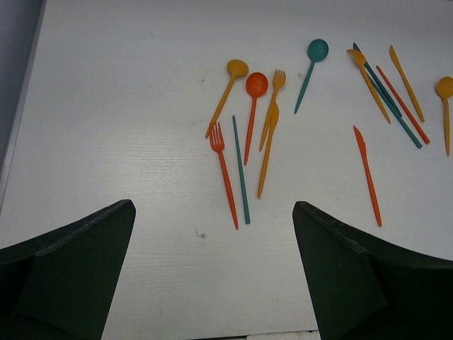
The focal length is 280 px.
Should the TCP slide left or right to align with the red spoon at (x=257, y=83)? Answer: Right
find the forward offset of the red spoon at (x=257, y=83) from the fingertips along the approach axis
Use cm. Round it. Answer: About 36 centimetres
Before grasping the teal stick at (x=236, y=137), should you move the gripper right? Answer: Yes
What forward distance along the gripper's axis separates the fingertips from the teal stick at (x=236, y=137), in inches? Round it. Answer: About 10 inches
